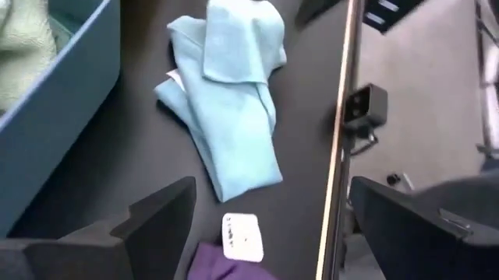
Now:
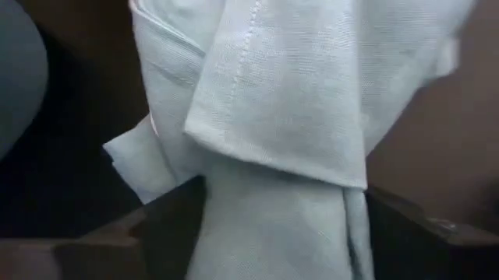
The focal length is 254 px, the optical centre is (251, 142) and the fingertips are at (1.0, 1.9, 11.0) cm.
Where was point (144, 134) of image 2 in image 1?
[171, 82]
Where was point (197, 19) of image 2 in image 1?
[197, 34]
